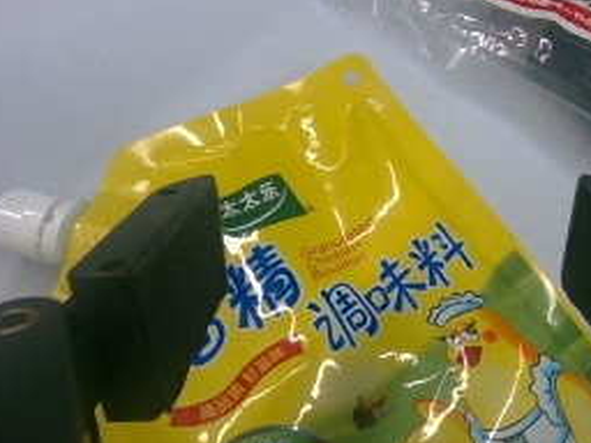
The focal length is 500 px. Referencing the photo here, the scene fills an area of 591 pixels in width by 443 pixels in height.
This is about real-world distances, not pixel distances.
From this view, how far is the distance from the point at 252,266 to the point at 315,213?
0.03m

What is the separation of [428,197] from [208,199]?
0.10 meters

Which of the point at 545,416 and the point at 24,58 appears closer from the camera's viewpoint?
the point at 545,416

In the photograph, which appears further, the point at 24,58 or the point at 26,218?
the point at 24,58

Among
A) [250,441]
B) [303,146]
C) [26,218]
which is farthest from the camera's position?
[303,146]

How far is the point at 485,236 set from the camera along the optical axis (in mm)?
168

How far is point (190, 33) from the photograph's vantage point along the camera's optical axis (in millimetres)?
225

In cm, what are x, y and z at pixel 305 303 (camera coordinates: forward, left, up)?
(14.9, -0.4, -2.4)

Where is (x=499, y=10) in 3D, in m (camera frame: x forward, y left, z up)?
(0.241, -0.102, 0.106)

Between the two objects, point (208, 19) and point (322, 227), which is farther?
point (208, 19)

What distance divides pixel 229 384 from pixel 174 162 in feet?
0.25

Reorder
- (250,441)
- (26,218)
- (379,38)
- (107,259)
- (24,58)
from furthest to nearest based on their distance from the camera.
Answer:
(379,38) → (24,58) → (26,218) → (250,441) → (107,259)

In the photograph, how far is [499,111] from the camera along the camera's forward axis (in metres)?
0.22

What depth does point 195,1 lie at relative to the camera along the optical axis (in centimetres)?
23.6

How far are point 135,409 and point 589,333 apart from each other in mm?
145

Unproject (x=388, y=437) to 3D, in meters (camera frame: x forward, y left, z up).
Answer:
(0.131, -0.025, -0.058)

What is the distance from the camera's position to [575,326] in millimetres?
155

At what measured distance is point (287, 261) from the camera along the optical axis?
15.6 centimetres

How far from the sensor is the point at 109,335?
7.5 centimetres

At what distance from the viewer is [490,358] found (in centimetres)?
14.2

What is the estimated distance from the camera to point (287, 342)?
0.14 meters

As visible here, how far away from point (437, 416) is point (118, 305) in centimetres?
9.7
